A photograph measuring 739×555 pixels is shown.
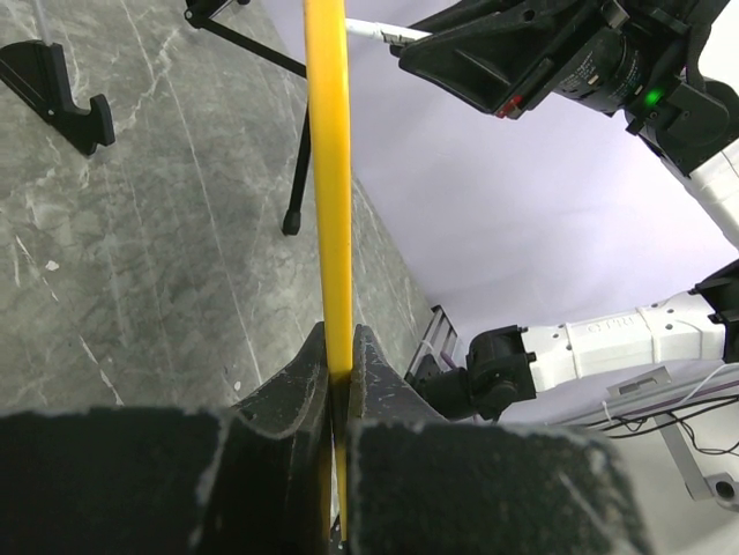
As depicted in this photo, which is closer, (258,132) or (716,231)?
(258,132)

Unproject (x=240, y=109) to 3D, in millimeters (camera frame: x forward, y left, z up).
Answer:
(527, 149, 200)

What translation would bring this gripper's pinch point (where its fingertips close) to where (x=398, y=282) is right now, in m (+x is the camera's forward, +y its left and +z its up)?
(0.588, -0.056, 0.014)

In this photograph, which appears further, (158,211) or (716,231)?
(716,231)

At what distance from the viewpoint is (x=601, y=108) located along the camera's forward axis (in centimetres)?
36.5

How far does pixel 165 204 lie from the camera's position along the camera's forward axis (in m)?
0.350

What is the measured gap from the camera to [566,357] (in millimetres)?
492

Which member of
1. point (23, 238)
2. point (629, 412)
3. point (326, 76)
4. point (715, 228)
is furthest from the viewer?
point (629, 412)

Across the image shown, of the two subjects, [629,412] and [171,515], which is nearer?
[171,515]

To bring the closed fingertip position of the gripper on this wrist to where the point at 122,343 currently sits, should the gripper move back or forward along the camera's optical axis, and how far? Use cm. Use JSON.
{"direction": "forward", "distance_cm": 11.7}

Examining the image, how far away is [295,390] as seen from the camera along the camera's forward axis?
8.9cm

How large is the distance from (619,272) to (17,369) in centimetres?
79.5

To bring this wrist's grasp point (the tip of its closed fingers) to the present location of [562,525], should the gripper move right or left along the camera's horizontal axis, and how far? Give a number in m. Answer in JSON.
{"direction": "right", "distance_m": 0.019}

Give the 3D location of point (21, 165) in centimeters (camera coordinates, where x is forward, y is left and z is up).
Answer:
(26.1, 20.2, 6.7)

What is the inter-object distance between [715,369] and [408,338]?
1.620ft

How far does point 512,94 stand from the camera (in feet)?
0.996

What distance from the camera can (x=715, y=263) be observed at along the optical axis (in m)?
0.704

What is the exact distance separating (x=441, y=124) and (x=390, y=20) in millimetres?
189

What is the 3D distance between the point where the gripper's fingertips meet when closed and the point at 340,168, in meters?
0.087

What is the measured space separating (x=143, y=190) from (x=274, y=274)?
0.462ft

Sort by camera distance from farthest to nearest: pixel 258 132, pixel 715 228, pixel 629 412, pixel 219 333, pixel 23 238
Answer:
pixel 629 412, pixel 715 228, pixel 258 132, pixel 219 333, pixel 23 238

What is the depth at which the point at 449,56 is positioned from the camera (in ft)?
0.926

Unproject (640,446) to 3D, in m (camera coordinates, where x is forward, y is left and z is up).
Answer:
(0.777, -0.473, -0.289)

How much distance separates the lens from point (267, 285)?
0.419m

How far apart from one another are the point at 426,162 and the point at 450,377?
1.302ft

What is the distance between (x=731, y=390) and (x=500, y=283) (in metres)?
0.386

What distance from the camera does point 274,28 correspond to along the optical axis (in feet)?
2.511
